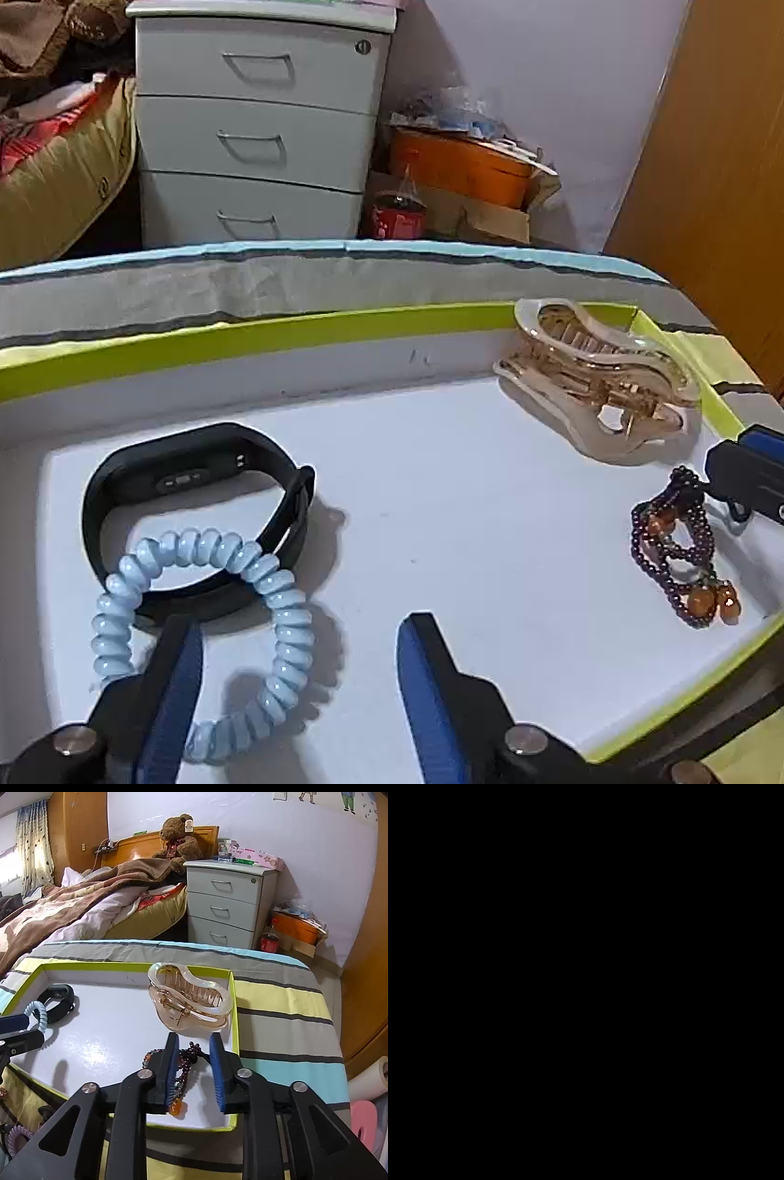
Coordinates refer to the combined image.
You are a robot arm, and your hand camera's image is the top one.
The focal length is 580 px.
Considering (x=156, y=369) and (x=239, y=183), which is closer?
(x=156, y=369)

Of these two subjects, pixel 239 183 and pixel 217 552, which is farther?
pixel 239 183

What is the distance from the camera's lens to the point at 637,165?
1.269 metres

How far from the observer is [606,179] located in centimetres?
130.7

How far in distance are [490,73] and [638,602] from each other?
1274 mm

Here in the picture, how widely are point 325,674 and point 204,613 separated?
35 millimetres

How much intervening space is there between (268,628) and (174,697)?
58mm

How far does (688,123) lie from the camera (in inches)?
38.75

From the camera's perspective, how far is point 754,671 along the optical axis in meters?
0.165

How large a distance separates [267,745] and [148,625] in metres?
0.044

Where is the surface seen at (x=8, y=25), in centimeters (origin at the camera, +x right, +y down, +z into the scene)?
(-60.3, -67.5, 67.8)

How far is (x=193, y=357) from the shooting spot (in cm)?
17.7

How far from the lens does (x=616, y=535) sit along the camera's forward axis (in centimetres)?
19.4

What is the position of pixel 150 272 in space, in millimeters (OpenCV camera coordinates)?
(-110, -59, 247)

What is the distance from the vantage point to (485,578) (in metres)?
0.167

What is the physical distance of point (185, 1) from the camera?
687 millimetres

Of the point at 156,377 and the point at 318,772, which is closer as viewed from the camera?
the point at 318,772
